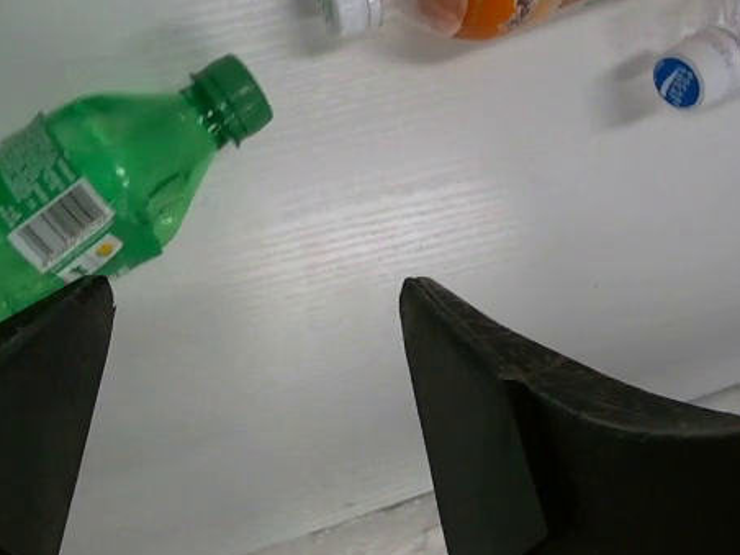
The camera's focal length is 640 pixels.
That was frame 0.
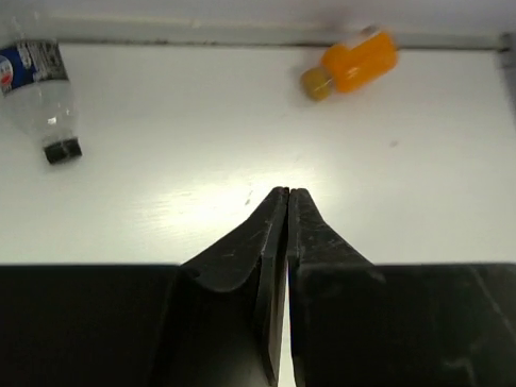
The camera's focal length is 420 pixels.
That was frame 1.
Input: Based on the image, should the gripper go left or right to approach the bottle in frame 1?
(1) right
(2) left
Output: (1)
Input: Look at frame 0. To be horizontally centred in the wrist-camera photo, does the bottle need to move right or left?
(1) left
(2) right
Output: (2)
